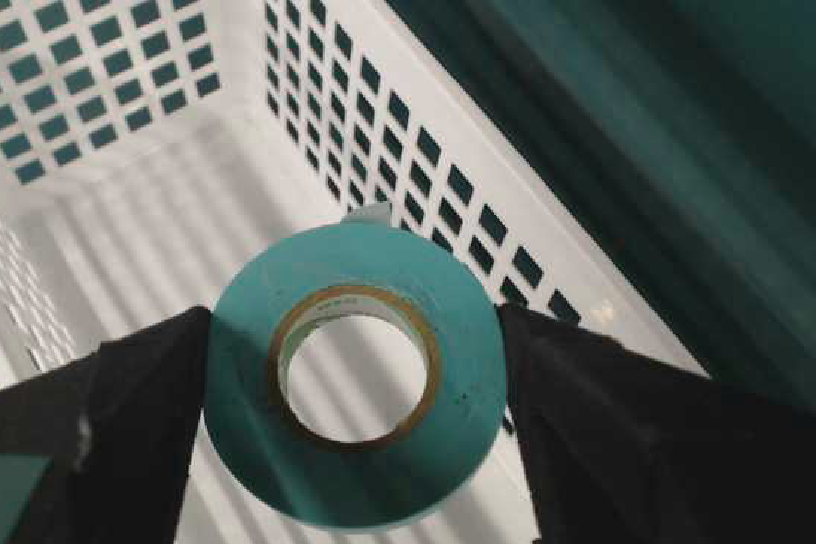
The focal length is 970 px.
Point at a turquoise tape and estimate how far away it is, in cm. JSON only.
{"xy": [347, 488], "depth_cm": 14.1}
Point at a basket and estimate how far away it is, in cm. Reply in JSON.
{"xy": [112, 114], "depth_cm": 37.3}
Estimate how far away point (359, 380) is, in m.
0.351
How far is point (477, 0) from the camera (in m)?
0.409
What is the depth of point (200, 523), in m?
0.329
